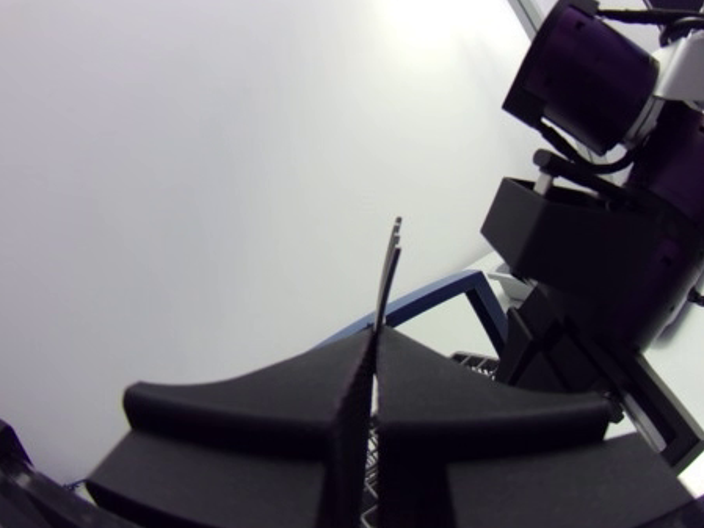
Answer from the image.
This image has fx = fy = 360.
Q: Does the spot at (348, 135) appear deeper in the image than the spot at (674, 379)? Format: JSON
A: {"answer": true}
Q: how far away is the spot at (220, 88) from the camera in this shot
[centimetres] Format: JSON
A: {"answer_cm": 67.0}
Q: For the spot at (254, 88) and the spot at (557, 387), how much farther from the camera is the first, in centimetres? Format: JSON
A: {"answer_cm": 57.8}
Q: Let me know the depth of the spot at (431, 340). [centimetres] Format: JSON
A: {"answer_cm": 60.5}
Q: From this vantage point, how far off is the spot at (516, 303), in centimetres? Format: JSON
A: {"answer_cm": 56.2}
